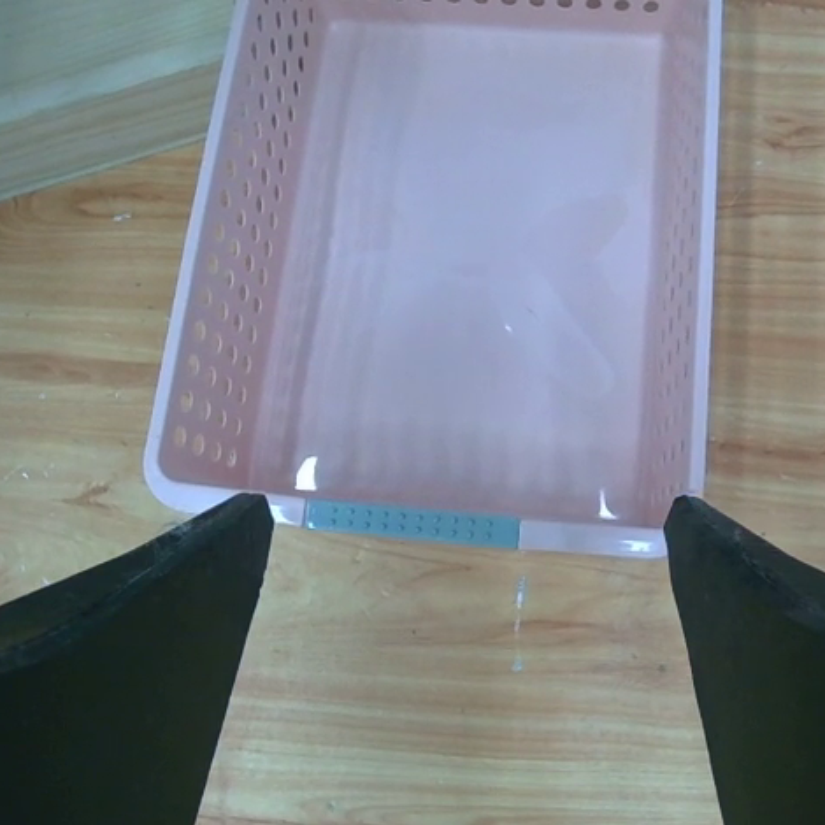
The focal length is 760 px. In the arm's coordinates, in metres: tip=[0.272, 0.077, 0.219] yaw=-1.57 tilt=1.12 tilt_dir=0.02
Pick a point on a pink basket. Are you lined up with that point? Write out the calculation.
Pink basket: at (434, 378)
Going straight down, the gripper lands at: (509, 571)
Offset right in the picture ~ -0.036 m
Offset up in the picture ~ 0.093 m
Picture right, in the arm's axes = (cos(yaw), sin(yaw)) = (cos(-1.57), sin(-1.57)) = (0.001, -1.000)
Picture up, in the arm's axes = (-sin(yaw), cos(yaw)) = (1.000, 0.001)
Move = offset right * picture right + offset up * picture up = -0.036 * (0.001, -1.000) + 0.093 * (1.000, 0.001) = (0.093, 0.036) m
Goal = tip + move = (0.272, 0.077) + (0.093, 0.036) = (0.365, 0.113) m
Distance to move = sqrt(0.093**2 + 0.036**2) = 0.100 m
Lined up (within 0.02 m)? 0.100 >= 0.02, so no
